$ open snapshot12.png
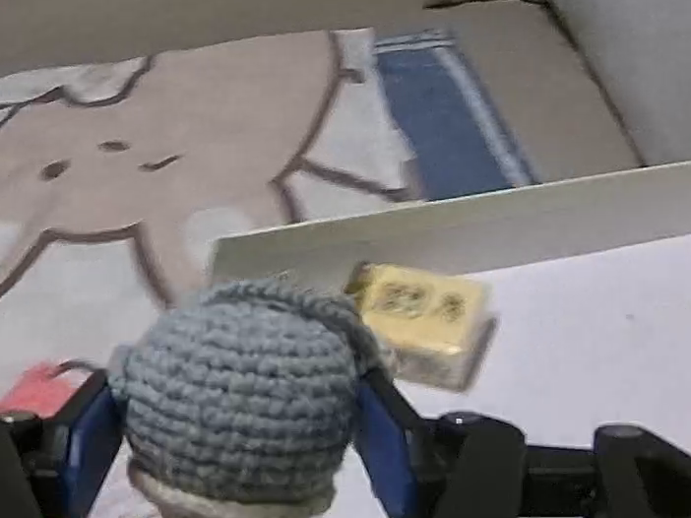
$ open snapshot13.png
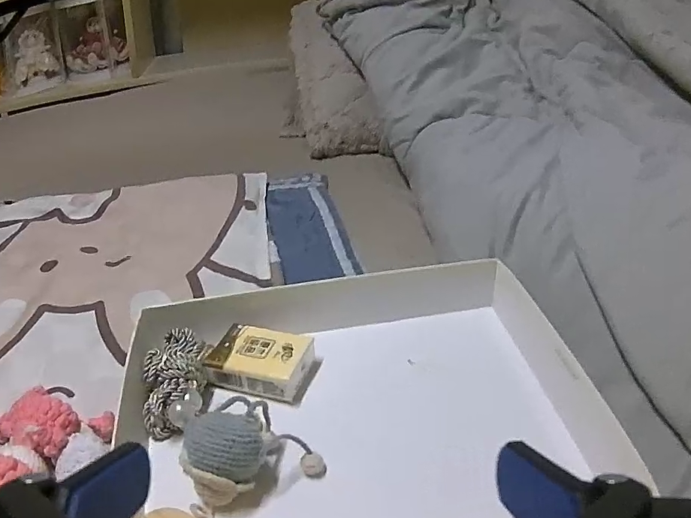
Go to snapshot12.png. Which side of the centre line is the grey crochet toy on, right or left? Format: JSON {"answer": "left"}
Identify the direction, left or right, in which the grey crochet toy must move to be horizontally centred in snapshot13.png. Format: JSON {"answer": "right"}
